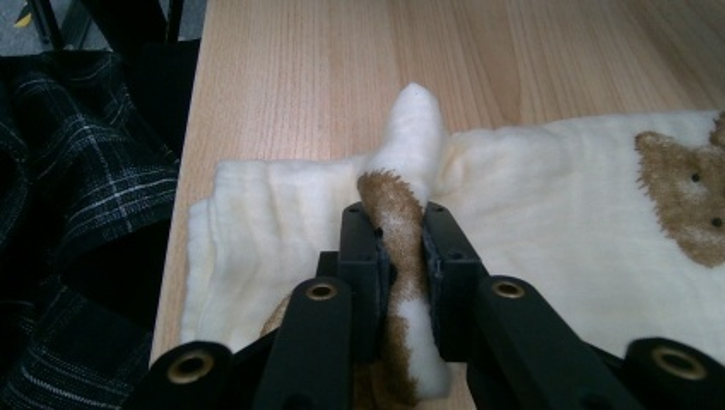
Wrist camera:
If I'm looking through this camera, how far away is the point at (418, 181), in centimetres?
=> I'd say 9.5 centimetres.
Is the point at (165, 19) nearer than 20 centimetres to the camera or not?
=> No.
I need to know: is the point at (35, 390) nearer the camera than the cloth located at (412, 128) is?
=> No.
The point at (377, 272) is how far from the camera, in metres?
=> That's 0.075 metres.
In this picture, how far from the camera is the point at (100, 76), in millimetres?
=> The camera is 230 millimetres from the point at (100, 76).
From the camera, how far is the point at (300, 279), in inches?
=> 4.4 inches.
